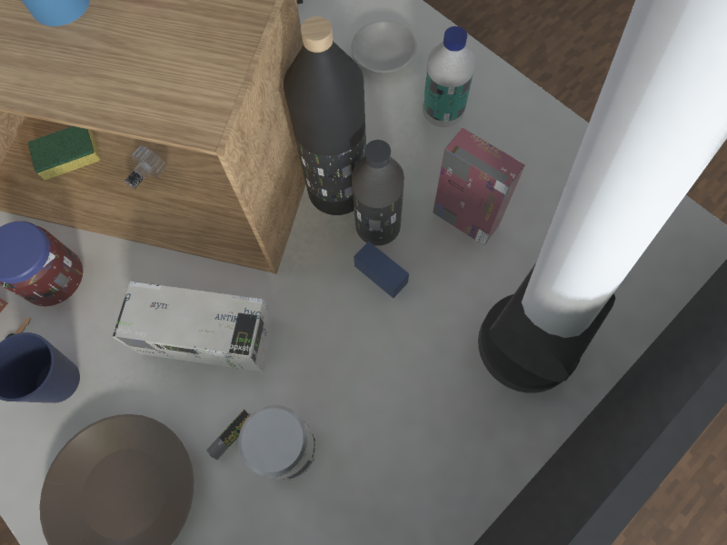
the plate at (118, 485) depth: 711 mm
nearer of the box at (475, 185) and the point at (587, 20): the box at (475, 185)
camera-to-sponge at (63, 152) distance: 853 mm
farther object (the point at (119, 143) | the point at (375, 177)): the point at (119, 143)
